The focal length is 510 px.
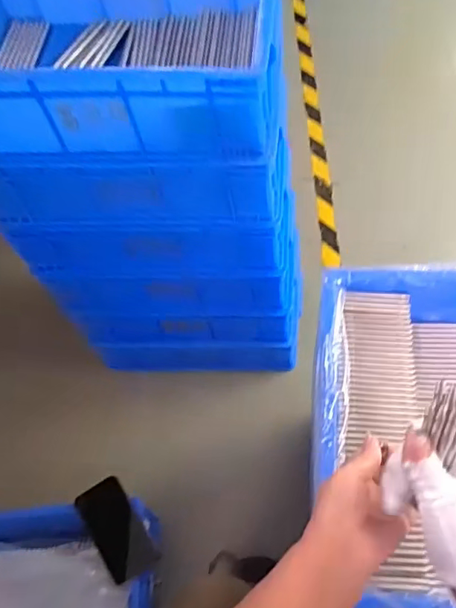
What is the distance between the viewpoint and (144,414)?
0.999 metres

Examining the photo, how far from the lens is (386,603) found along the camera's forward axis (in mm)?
414

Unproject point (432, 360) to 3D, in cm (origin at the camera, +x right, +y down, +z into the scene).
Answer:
(27.6, 7.6, 64.6)

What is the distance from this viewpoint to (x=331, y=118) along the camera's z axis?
1487 mm

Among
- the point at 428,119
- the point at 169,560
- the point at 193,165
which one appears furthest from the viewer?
the point at 428,119

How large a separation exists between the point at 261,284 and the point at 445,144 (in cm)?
91.3

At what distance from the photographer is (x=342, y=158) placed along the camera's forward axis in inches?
53.89

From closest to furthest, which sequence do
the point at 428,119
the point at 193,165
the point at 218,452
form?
the point at 193,165 < the point at 218,452 < the point at 428,119

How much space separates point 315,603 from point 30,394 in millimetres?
1170

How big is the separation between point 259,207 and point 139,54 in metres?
0.276

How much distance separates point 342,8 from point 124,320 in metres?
1.421

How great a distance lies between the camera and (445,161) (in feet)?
4.332

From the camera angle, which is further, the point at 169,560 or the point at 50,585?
the point at 169,560

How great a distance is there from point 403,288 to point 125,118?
0.381m

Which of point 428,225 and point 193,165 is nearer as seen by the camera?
point 193,165

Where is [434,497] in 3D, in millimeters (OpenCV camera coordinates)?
(139, 130, 308)

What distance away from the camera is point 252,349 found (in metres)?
0.997

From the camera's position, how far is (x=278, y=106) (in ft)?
2.295

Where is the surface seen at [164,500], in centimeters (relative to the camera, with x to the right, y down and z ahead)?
(-11.5, 36.6, 91.9)

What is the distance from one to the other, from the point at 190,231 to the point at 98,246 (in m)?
0.153

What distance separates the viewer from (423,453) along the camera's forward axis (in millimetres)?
314

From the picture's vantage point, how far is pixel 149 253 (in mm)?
863
